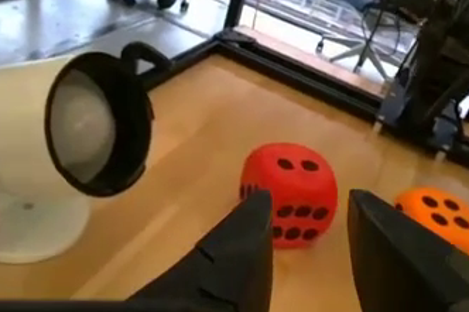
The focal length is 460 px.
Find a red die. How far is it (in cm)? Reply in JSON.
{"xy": [288, 195], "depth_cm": 46.4}
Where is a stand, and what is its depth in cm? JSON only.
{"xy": [33, 167], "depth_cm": 32.2}
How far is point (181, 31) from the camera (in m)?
3.325
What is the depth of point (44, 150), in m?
0.311
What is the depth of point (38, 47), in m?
2.709
